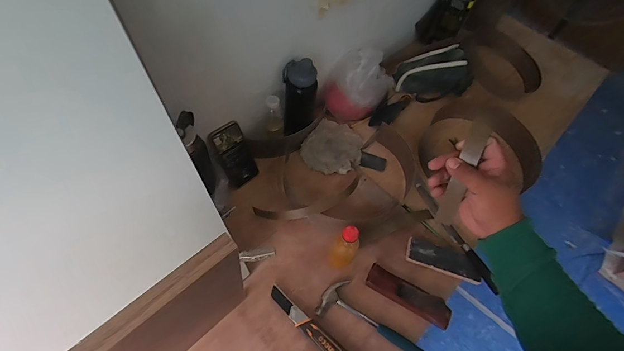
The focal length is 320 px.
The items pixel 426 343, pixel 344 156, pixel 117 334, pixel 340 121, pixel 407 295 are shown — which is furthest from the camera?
pixel 426 343

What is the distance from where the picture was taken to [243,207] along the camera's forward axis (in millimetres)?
810

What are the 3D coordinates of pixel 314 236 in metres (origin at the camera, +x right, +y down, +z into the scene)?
(0.006, 0.144, 0.769)

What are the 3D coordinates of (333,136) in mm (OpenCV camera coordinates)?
(63, -116, 949)

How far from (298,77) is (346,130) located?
0.876 feet

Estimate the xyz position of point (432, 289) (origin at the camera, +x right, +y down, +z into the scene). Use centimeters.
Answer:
(28.6, 27.1, 76.7)

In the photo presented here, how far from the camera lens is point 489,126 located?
100.1 centimetres

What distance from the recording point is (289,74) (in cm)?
76.4

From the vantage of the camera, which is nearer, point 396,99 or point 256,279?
point 256,279

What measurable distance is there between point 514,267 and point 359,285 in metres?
0.41

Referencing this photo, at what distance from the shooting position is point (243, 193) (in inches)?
32.28

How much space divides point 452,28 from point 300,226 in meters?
0.89

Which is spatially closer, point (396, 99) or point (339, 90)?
point (339, 90)

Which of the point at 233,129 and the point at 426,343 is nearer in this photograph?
the point at 233,129

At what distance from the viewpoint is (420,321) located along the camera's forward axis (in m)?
0.71

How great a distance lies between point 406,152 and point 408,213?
0.17 meters

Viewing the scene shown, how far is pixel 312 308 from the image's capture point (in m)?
0.69

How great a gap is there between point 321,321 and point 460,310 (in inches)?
33.85

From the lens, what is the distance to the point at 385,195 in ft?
2.83

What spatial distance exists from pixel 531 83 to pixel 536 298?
101.9 centimetres

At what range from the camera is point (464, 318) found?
1269mm

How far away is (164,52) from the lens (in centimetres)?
87.7

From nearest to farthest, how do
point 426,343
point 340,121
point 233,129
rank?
point 233,129
point 340,121
point 426,343
